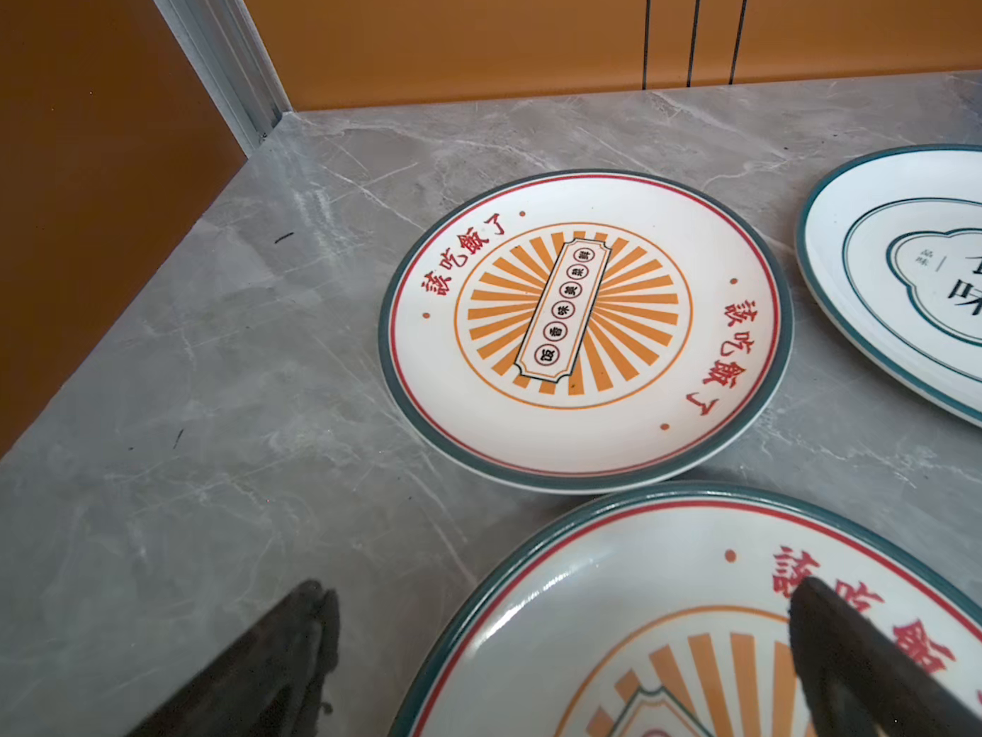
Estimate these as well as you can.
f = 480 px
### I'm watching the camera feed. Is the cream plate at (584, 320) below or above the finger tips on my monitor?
above

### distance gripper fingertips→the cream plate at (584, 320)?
14.1 cm

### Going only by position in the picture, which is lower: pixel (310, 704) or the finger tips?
pixel (310, 704)

